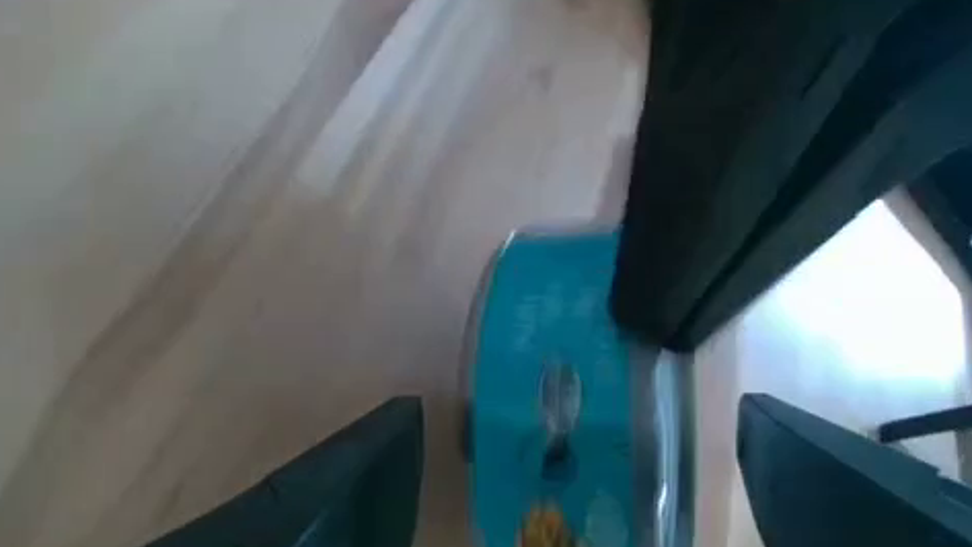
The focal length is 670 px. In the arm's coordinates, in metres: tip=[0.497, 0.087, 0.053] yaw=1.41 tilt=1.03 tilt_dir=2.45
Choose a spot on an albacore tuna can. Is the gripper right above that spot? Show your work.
Albacore tuna can: at (580, 395)
Spot straight below the gripper: (591, 421)
Offset right in the picture ≈ -0.004 m
Offset up in the picture ≈ 0.002 m
Picture right, in the arm's axes = (cos(yaw), sin(yaw)) = (cos(1.41), sin(1.41)) = (0.160, 0.987)
Picture up, in the arm's axes = (-sin(yaw), cos(yaw)) = (-0.987, 0.160)
Move = offset right × picture right + offset up × picture up = -0.004 × (0.160, 0.987) + 0.002 × (-0.987, 0.160) = (-0.003, -0.004) m
New position = tip + move = (0.497, 0.087) + (-0.003, -0.004) = (0.494, 0.083) m
Length of the move = √((-0.003)² + (-0.004)²) = 0.005 m
Lined up (within 0.02 m)? 0.005 < 0.02, so yes
